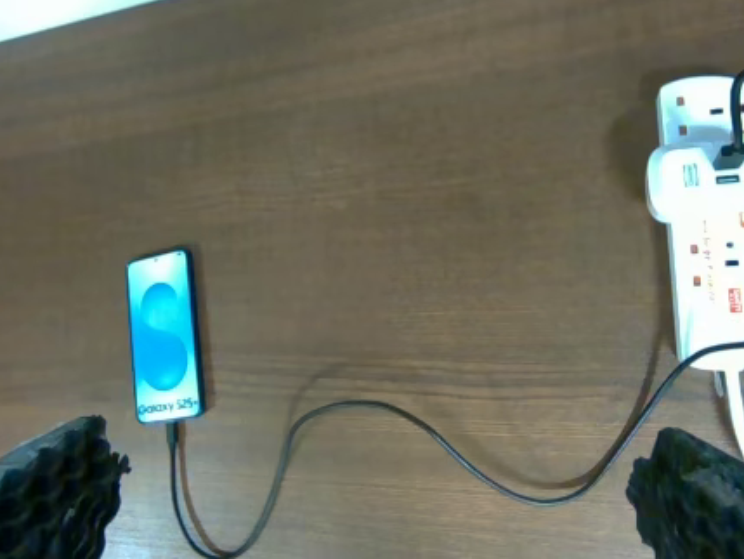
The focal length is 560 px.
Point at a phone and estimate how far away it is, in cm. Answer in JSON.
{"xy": [158, 273], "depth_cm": 55.0}
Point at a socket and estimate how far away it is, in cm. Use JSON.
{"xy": [725, 264], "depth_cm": 38.6}
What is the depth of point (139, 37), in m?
0.620
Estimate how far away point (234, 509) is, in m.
0.497
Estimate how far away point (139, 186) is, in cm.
58.7
